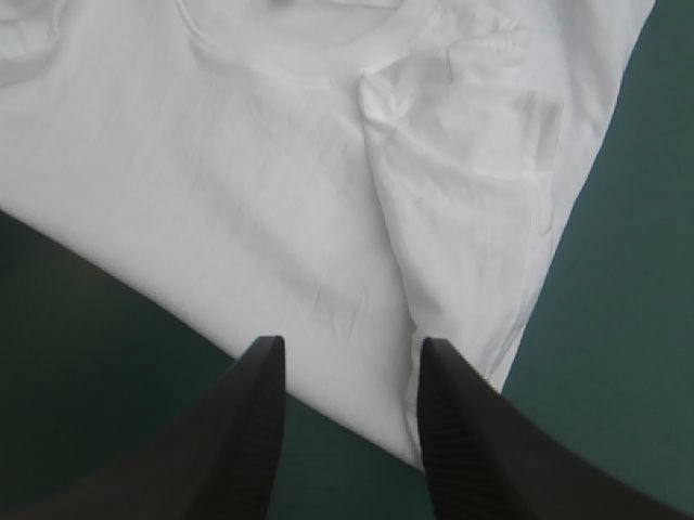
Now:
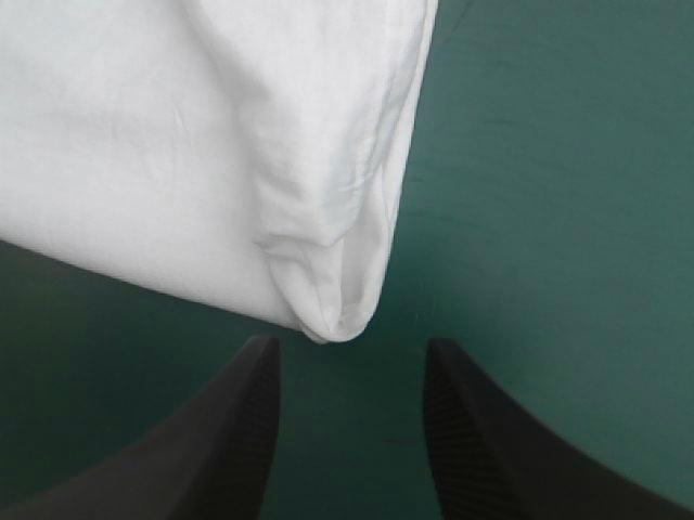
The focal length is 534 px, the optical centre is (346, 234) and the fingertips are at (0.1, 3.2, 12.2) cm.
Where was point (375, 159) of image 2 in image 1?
[497, 362]
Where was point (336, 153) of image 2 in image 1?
[477, 356]
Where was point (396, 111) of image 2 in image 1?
[515, 332]
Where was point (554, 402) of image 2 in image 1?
out of view
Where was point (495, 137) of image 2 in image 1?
[576, 359]
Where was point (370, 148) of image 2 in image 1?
[497, 356]
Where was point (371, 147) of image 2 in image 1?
[498, 355]
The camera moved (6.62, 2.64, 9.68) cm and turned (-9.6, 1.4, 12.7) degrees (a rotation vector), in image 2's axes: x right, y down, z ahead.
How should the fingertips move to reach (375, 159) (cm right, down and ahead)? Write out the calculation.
Same point in image 1: (497, 362)
Lens distortion: small
With the camera's turn undone = (497, 362) rotated by (9.6, -1.4, -12.7) degrees = (494, 237)
Disparity in x = 494 − 375 = 119 px
Pixels from centre = 494 − 346 = 148 px
Depth = (focal length × move right − pixels from centre × move ahead) ÷ disparity = (534 × 6.62 − 148 × 9.68) ÷ 119 = (3535.08 − 1432.64) ÷ 119 = 2102.44 ÷ 119 = 17.7 cm
Right of the camera = (x − centre x) × depth ÷ focal length = (375 − 346) × 17.7 ÷ 534 = 1.0 cm
Down from the camera = (y − centre y) × depth ÷ focal length = (159 − 234) × 17.7 ÷ 534 = -2.5 cm
From the fingertips = (right, down, depth) − fingertips = (1.0, -2.5, 17.7) − (0.1, 3.2, 12.2) = (0.9, -5.7, 5.5) cm
Between the fingers? no
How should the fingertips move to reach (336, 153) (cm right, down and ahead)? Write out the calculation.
Same point in image 1: (477, 356)
Lens distortion: small
With the camera's turn undone = (477, 356) rotated by (9.6, -1.4, -12.7) degrees = (474, 235)
Disparity in x = 474 − 336 = 138 px
Pixels from centre = 474 − 346 = 128 px
Depth = (focal length × move right − pixels from centre × move ahead) ÷ disparity = (534 × 6.62 − 128 × 9.68) ÷ 138 = (3535.08 − 1239.04) ÷ 138 = 2296.04 ÷ 138 = 16.6 cm
Right of the camera = (x − centre x) × depth ÷ focal length = (336 − 346) × 16.6 ÷ 534 = -0.3 cm
Down from the camera = (y − centre y) × depth ÷ focal length = (153 − 234) × 16.6 ÷ 534 = -2.5 cm
From the fingertips = (right, down, depth) − fingertips = (-0.3, -2.5, 16.6) − (0.1, 3.2, 12.2) = (-0.4, -5.7, 4.4) cm
Between the fingers? no
